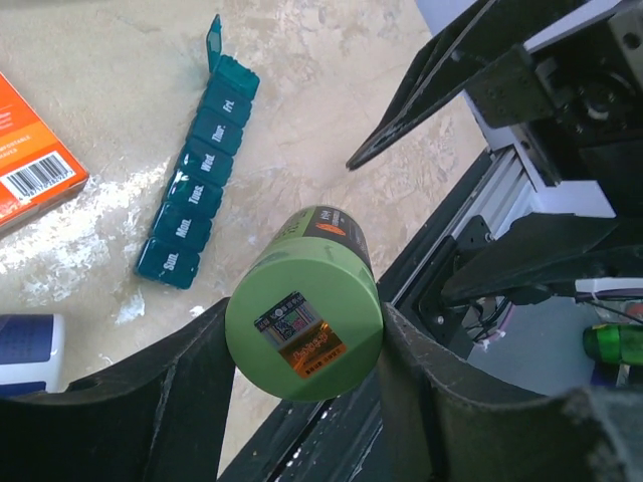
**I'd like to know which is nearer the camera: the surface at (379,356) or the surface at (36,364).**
the surface at (379,356)

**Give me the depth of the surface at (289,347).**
12.2 centimeters

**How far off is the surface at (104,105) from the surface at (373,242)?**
28.1 centimeters

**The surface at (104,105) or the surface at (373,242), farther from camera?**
the surface at (373,242)

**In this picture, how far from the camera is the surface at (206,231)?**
29.6 centimeters

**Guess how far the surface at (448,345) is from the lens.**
47.0 centimeters

